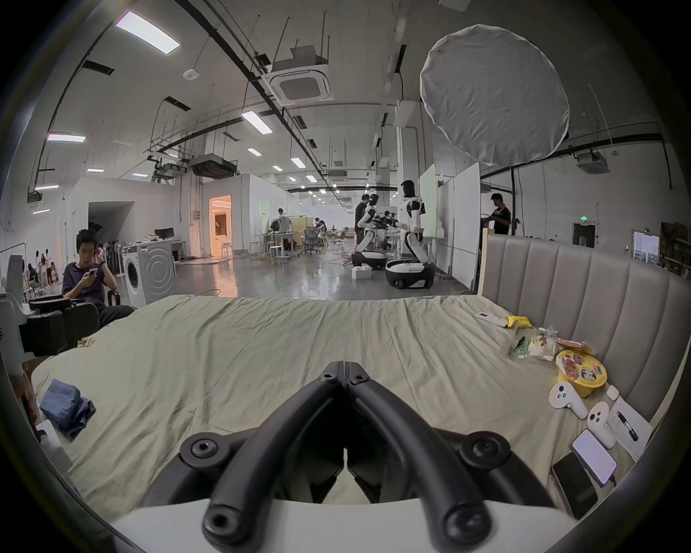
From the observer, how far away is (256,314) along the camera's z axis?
2.717 feet

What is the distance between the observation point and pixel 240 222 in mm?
6405

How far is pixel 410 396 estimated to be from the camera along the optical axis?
0.390 meters

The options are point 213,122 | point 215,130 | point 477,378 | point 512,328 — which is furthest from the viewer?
point 215,130

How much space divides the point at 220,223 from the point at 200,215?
86.6 cm

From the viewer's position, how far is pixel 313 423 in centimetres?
6.4

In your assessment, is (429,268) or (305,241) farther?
(305,241)

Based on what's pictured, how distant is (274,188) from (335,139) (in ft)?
9.875

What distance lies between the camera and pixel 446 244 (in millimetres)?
3468

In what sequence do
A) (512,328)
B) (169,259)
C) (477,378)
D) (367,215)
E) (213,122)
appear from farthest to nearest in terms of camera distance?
(213,122) > (367,215) > (169,259) > (512,328) > (477,378)

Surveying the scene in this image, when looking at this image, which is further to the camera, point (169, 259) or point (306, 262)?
point (306, 262)

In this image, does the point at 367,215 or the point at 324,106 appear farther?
the point at 324,106

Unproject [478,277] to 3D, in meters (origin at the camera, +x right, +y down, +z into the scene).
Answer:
(1.770, 0.013, 2.354)

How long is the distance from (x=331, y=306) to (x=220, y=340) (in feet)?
1.662

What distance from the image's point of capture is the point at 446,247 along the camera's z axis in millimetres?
3466

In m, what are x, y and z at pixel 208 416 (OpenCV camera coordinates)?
(-0.281, 0.286, 0.291)

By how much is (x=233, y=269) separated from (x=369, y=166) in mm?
6023

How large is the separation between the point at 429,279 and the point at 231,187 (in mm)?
7110

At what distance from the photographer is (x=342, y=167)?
7305 mm

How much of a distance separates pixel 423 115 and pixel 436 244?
4571mm

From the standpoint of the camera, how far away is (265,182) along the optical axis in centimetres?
691.1

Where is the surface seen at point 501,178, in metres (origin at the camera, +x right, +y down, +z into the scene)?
(6.522, -4.114, 6.298)

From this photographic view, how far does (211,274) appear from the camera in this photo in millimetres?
4066
